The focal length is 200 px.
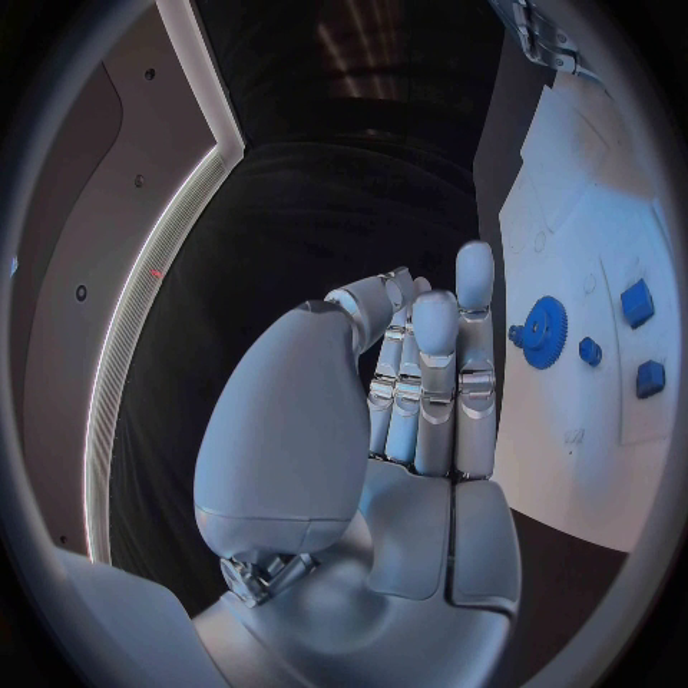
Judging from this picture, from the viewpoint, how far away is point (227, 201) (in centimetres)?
90.9

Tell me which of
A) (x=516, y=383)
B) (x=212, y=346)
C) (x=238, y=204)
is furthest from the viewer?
(x=238, y=204)

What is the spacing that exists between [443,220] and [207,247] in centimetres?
112.7

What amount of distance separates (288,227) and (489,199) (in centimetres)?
73.9

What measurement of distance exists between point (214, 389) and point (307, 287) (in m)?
0.46

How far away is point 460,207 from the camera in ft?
2.21

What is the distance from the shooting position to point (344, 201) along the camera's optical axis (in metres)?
0.77

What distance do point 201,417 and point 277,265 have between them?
0.56 meters

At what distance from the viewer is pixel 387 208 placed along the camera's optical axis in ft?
2.37

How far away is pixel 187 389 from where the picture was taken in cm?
61.4

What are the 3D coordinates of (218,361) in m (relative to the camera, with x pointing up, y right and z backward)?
(-0.052, -0.479, -0.633)

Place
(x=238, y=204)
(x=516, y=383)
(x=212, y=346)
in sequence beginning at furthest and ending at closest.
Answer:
(x=238, y=204)
(x=212, y=346)
(x=516, y=383)

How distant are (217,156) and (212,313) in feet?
3.41

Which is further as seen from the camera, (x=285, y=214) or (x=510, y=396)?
(x=285, y=214)

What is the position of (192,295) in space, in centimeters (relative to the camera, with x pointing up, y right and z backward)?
(18.1, -71.3, -72.3)

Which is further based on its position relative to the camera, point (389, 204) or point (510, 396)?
point (389, 204)

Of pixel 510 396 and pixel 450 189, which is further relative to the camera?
pixel 450 189

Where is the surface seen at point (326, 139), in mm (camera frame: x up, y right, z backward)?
(1018, -127, -945)

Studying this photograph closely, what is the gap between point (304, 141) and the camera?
0.99 metres

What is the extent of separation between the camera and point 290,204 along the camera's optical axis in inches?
31.79

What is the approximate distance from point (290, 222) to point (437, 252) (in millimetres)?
618

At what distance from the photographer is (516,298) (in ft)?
0.67

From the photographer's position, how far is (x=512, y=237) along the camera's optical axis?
0.22 meters
